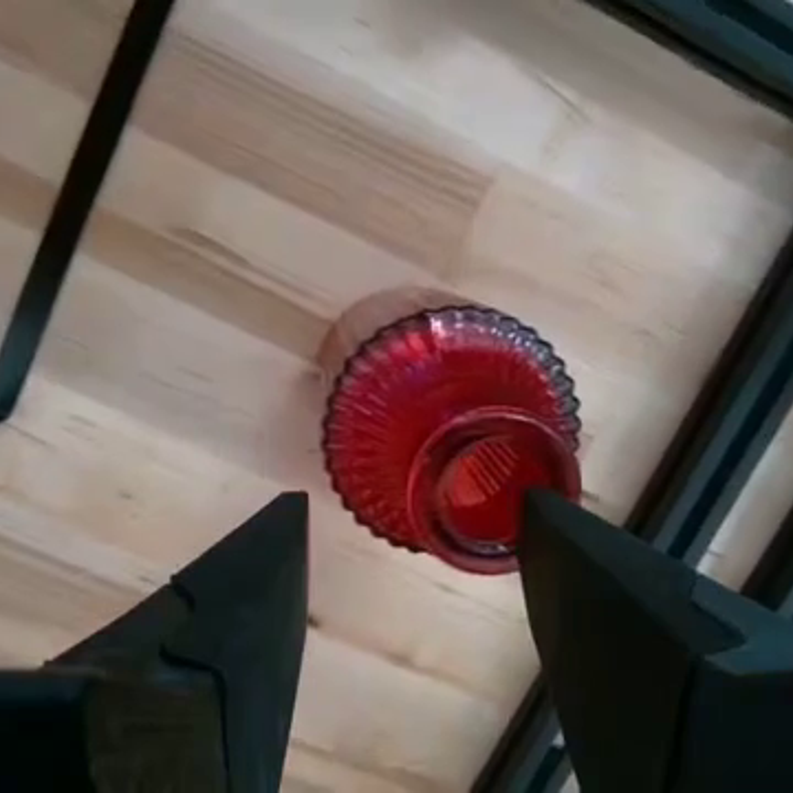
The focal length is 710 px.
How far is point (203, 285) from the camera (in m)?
0.24
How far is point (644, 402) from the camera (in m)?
0.25
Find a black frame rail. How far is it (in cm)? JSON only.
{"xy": [758, 406], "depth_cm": 24.1}
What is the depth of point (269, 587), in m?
0.07
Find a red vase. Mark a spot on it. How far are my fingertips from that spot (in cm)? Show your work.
Where the fingertips would meet: pixel (417, 518), depth ≈ 10.9 cm
Red vase: pixel (450, 430), depth ≈ 12.4 cm
Ahead = object depth − fingertip depth = 12.4 − 10.9 = 1.5 cm
Right of the fingertips ≈ 0.7 cm
Down from the fingertips ≈ -1.3 cm
Distance = √(ahead² + right² + down²) = √(1.5² + 0.7² + (-1.3)²) = 2.1 cm
